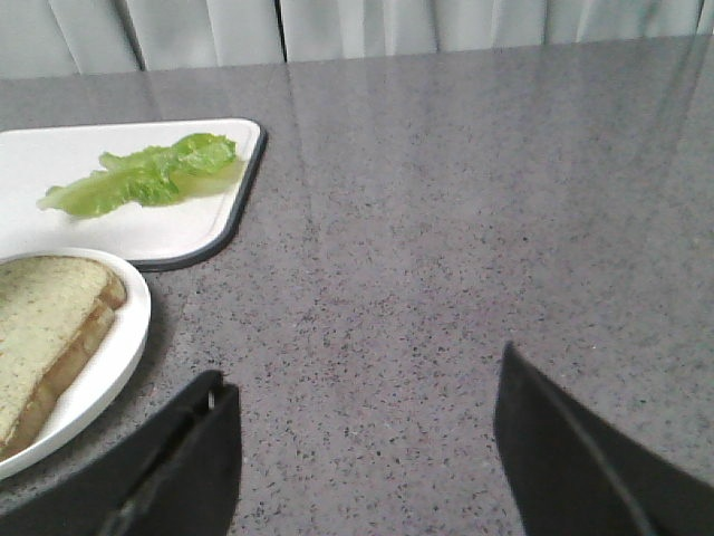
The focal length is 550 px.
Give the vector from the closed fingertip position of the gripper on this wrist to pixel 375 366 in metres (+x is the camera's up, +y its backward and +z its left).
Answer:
(-0.033, -0.201, -0.010)

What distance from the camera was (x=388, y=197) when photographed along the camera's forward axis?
1.492 feet

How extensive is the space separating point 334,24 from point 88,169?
1.178 feet

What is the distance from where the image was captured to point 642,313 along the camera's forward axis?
0.33m

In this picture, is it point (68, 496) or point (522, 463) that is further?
point (522, 463)

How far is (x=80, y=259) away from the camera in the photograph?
35.0 cm

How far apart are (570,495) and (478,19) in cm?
70.8

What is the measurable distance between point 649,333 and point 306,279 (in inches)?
8.47

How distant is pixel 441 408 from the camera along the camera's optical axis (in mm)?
293

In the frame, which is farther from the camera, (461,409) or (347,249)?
(347,249)

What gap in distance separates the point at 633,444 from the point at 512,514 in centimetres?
19.1

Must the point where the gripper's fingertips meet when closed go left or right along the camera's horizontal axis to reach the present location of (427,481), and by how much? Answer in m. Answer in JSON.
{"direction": "right", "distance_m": 0.032}

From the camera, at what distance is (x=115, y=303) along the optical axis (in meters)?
0.35

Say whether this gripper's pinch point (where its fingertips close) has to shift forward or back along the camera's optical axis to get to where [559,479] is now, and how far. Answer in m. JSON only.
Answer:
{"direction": "back", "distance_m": 0.033}

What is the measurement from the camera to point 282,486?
0.27 meters

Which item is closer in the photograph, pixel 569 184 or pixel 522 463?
pixel 522 463

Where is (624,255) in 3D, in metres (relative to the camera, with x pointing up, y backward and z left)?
(0.000, -0.376, -0.184)

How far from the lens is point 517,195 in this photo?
442mm

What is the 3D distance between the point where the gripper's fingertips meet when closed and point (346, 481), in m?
0.17

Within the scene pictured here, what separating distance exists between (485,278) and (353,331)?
99mm

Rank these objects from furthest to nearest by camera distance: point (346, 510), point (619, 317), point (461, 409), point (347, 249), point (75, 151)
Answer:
point (75, 151)
point (347, 249)
point (619, 317)
point (461, 409)
point (346, 510)

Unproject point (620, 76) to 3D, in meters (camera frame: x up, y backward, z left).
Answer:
(0.196, -0.610, -0.294)

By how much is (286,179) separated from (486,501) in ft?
1.06

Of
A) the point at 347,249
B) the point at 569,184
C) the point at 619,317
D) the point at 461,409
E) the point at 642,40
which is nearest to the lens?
the point at 461,409

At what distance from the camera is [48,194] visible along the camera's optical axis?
44.4cm

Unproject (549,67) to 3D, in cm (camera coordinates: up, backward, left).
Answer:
(21.8, -64.5, -22.8)

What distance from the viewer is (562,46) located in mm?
698
